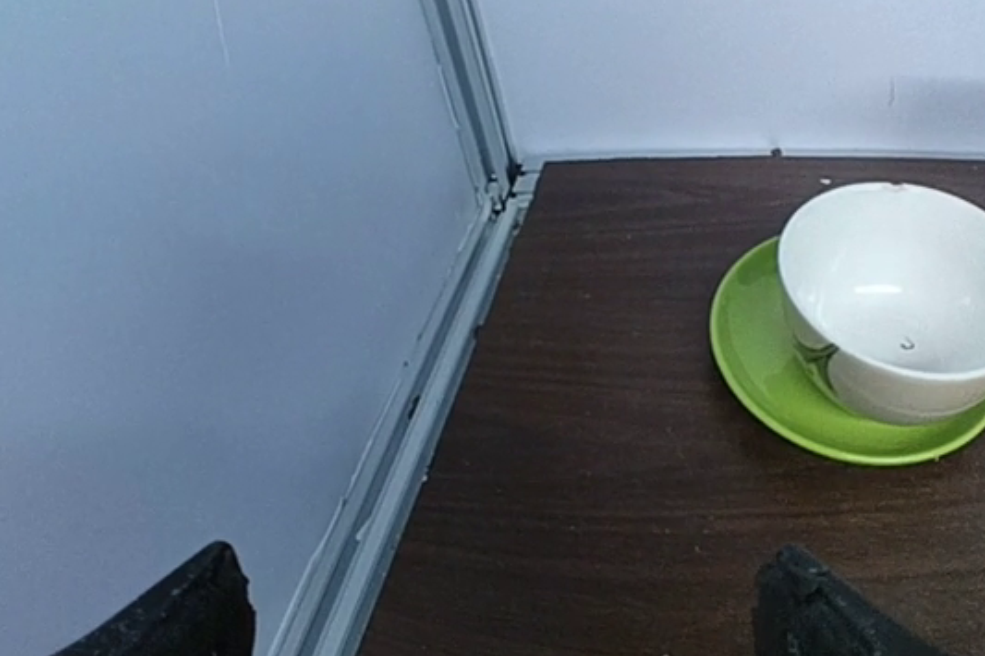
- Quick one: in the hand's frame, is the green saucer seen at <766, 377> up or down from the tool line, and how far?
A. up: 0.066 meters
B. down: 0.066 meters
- B
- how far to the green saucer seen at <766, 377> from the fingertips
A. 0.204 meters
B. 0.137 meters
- A
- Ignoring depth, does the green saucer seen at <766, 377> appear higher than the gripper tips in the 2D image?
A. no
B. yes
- B
